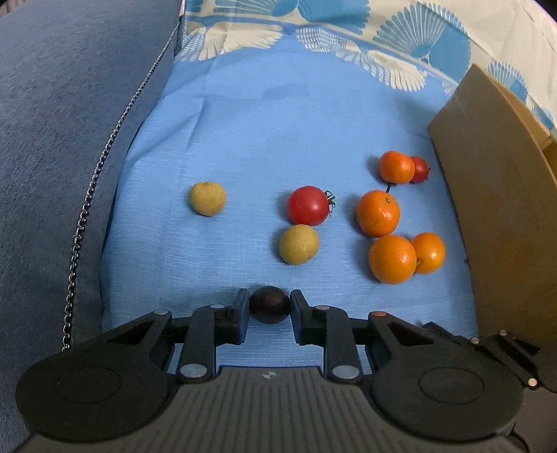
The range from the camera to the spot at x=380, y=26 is 34.0cm.
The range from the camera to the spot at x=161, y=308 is 15.2cm.
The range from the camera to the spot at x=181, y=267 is 16.9cm.
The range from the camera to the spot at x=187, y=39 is 32.8cm.
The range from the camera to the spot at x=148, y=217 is 17.6cm.
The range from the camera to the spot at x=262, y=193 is 21.0cm.
